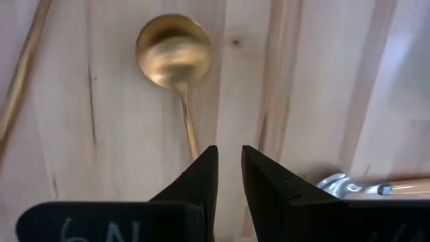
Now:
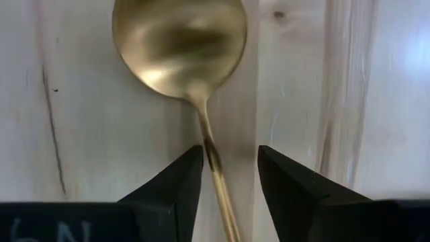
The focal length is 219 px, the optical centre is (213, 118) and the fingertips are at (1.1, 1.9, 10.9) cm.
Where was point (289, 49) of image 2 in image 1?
[241, 63]
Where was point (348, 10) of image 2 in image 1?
[279, 41]
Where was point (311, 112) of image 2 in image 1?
[254, 106]
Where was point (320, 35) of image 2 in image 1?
[262, 56]
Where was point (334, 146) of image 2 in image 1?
[269, 130]
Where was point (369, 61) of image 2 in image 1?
[294, 74]
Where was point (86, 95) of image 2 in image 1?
[113, 84]
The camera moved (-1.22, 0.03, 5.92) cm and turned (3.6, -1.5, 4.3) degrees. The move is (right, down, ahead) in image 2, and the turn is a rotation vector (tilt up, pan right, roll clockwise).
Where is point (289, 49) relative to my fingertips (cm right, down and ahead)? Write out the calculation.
In image 1: (241, 63)
Lens distortion: small
With the camera's turn undone = (241, 63) rotated by (-3.6, 1.5, -4.3) degrees = (243, 75)
Parallax in x = 243 − 289 = -46 px
Pixels from centre = 243 − 213 = 30 px
Depth = (focal length × move right − pixels from centre × move ahead) ÷ parallax = (219 × (-1.22) − 30 × 5.92) ÷ (-46) = (-267.18 − 177.6) ÷ (-46) = -444.78 ÷ (-46) = 9.7 cm
Right of the camera = (x − centre x) × depth ÷ focal length = (289 − 213) × 9.7 ÷ 219 = 3.4 cm
Down from the camera = (y − centre y) × depth ÷ focal length = (49 − 118) × 9.7 ÷ 219 = -3.1 cm
From the fingertips = (right, down, depth) − fingertips = (3.4, -3.1, 9.7) − (1.1, 1.9, 10.9) = (2.3, -5.0, -1.2) cm
If I closed now, would that point be between the fingertips? no
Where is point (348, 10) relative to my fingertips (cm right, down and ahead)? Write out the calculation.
In image 1: (279, 41)
Lens distortion: small
With the camera's turn undone = (279, 41) rotated by (-3.6, 1.5, -4.3) degrees = (278, 51)
Parallax in x = 278 − 348 = -70 px
Pixels from centre = 278 − 213 = 65 px
Depth = (focal length × move right − pixels from centre × move ahead) ÷ parallax = (219 × (-1.22) − 65 × 5.92) ÷ (-70) = (-267.18 − 384.8) ÷ (-70) = -651.98 ÷ (-70) = 9.3 cm
Right of the camera = (x − centre x) × depth ÷ focal length = (348 − 213) × 9.3 ÷ 219 = 5.7 cm
Down from the camera = (y − centre y) × depth ÷ focal length = (10 − 118) × 9.3 ÷ 219 = -4.6 cm
From the fingertips = (right, down, depth) − fingertips = (5.7, -4.6, 9.3) − (1.1, 1.9, 10.9) = (4.6, -6.5, -1.6) cm
If I closed now, would that point be between the fingertips? no
